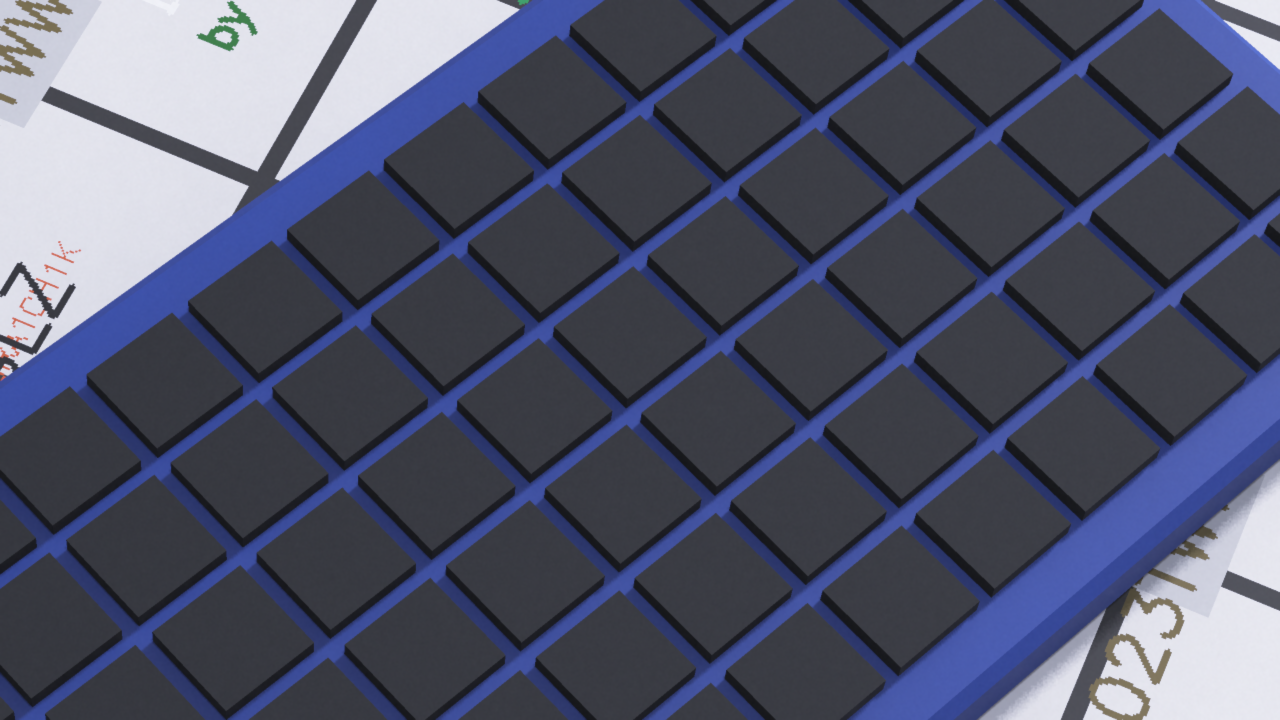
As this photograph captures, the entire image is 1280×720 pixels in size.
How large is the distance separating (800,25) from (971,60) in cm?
2.7

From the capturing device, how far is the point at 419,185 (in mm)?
587

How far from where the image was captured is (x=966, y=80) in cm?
60.4

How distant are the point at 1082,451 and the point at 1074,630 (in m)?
0.026

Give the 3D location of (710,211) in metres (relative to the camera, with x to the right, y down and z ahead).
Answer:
(0.011, -0.022, 0.589)

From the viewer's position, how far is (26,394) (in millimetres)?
568

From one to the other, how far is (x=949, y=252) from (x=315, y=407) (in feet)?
0.323

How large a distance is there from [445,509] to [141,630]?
0.046 metres

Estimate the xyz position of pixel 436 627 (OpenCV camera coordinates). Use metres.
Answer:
(-0.029, 0.038, 0.552)

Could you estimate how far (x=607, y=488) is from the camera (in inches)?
22.23

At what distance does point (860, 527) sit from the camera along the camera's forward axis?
1.852ft

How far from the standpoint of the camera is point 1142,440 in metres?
0.575

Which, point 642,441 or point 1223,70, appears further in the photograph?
point 1223,70

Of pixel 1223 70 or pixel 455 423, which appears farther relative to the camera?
pixel 1223 70

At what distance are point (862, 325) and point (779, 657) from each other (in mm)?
58

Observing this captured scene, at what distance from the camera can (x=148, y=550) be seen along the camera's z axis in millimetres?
554

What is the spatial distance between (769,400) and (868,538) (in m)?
0.025

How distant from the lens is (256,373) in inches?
22.45

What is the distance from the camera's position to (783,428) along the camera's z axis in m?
0.572

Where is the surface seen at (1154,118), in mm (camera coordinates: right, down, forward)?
(79, -37, 604)
